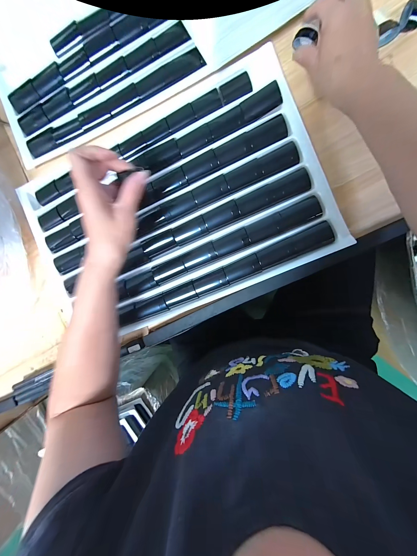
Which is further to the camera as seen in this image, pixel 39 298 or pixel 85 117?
pixel 39 298

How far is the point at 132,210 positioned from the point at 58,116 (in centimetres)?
30.4

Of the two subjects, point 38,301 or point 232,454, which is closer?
point 232,454

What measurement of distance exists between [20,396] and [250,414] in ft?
1.54

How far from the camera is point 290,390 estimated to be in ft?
0.71

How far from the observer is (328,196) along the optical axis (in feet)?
1.01

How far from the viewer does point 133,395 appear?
2.113 ft

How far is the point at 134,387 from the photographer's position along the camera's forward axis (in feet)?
2.16

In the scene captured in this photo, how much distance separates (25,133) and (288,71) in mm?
481

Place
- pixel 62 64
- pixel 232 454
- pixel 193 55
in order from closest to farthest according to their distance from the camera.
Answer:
pixel 232 454, pixel 193 55, pixel 62 64

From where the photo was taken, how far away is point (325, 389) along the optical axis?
21.1cm

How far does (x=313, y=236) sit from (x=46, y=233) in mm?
478

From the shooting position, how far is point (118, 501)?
185mm

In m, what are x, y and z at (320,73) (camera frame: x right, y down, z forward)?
(0.147, -0.270, 0.268)

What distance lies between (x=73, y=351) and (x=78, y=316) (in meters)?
0.05

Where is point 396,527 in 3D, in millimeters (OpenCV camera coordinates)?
(113, 150, 123)

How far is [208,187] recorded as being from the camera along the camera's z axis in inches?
13.20

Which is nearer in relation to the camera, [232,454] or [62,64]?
[232,454]

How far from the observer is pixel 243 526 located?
0.15 meters

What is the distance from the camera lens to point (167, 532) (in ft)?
0.52

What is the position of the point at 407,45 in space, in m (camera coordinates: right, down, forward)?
(0.289, -0.337, 0.295)

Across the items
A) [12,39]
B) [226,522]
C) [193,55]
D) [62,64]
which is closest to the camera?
[226,522]

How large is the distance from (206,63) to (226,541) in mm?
541
